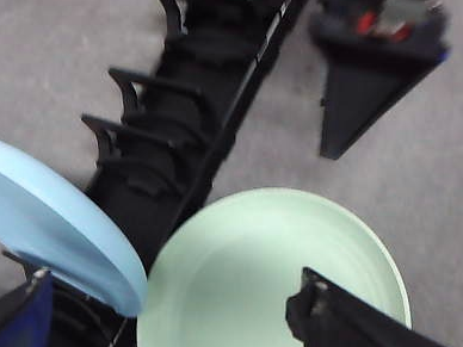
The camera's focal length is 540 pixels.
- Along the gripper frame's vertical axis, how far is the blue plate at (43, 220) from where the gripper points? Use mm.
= down 125
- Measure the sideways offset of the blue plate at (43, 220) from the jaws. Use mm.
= left 114
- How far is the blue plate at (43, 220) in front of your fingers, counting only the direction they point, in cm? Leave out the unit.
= 30.9
